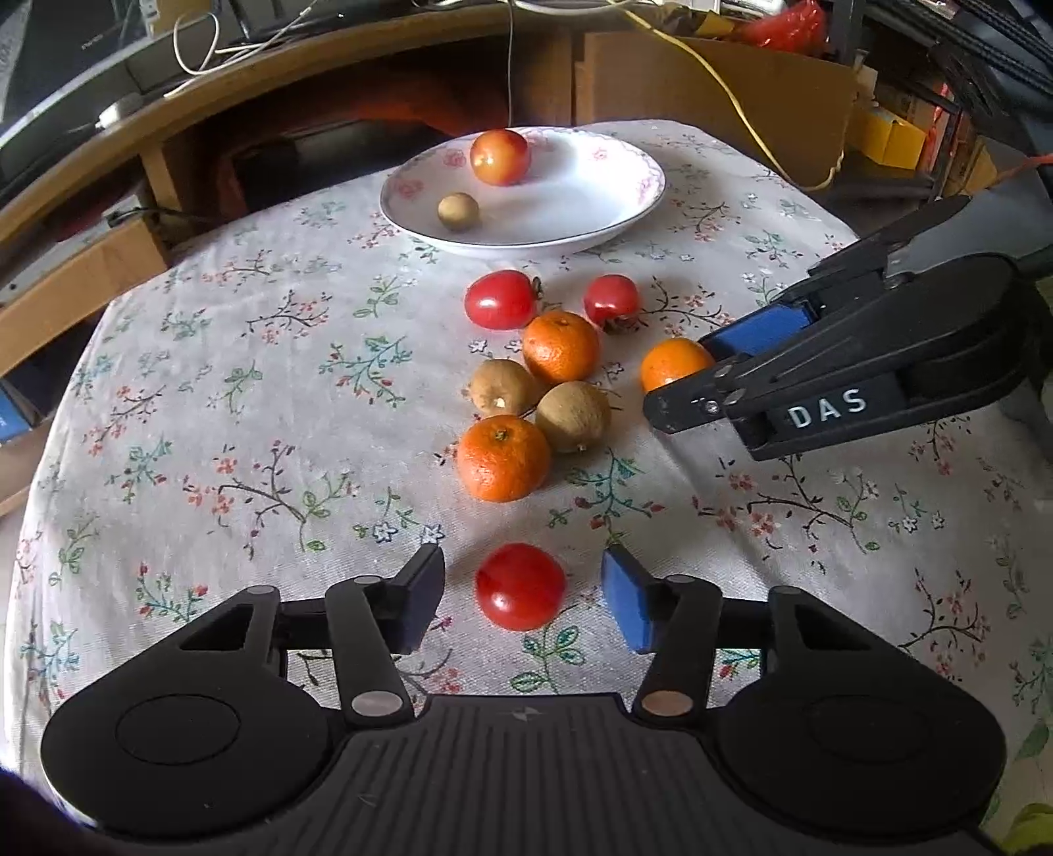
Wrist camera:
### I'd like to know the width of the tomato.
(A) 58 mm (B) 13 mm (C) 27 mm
C

